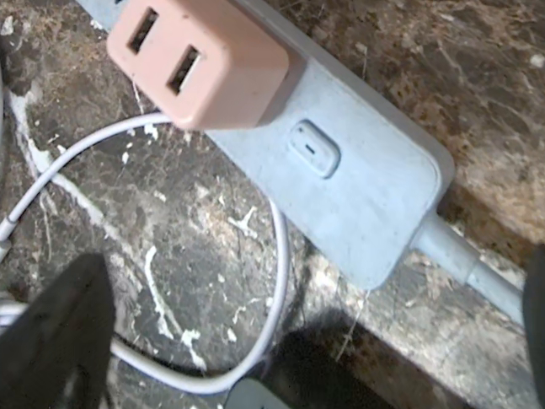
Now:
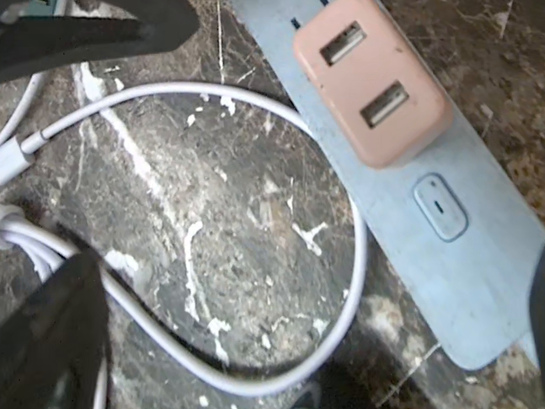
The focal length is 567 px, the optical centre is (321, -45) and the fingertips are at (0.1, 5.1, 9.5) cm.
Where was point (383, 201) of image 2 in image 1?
[267, 162]
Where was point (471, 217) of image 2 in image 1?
[341, 147]
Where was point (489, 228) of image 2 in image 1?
[359, 150]
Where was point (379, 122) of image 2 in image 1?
[184, 87]
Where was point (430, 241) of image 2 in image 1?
[314, 183]
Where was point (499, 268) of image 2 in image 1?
[376, 185]
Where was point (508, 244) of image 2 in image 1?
[377, 159]
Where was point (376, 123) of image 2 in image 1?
[183, 89]
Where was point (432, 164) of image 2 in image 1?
[299, 112]
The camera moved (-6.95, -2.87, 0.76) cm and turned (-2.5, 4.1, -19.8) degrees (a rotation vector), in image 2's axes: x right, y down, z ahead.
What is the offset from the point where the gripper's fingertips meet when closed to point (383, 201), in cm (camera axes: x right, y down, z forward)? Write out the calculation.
Same point in image 1: (267, 162)
Lens distortion: small
Without the rotation = (267, 162) rotated by (2.5, -4.1, 19.8) degrees = (165, 100)
Shift in x = 165 - 383 = -218 px
Pixels from centre = 165 - 321 = -156 px
Depth = (focal length · move right - pixels from centre · move ahead) / shift = (567 · (-6.95) - (-156) · 0.76) / (-218) = (-3940.65 - (-118.56)) / (-218) = -3822.09 / (-218) = 17.5 cm
Right of the camera ≈ 1.9 cm
Down from the camera ≈ 7.1 cm
Offset = (right, down, depth) - fingertips = (1.9, 7.1, 17.5) - (0.1, 5.1, 9.5) = (1.8, 2.0, 8.0) cm
Would closing now pinch that exact spot? no
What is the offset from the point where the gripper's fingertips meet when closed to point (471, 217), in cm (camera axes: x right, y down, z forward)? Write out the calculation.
Same point in image 1: (341, 147)
Lens distortion: small
Without the rotation = (341, 147) rotated by (2.5, -4.1, 19.8) degrees = (240, 110)
Shift in x = 240 - 471 = -231 px
Pixels from centre = 240 - 321 = -81 px
Depth = (focal length · move right - pixels from centre · move ahead) / shift = (567 · (-6.95) - (-81) · 0.76) / (-231) = (-3940.65 - (-61.56)) / (-231) = -3879.09 / (-231) = 16.8 cm
Right of the camera ≈ 4.4 cm
Down from the camera ≈ 7.2 cm
Offset = (right, down, depth) - fingertips = (4.4, 7.2, 16.8) - (0.1, 5.1, 9.5) = (4.3, 2.1, 7.3) cm
Would closing now pinch that exact spot? no
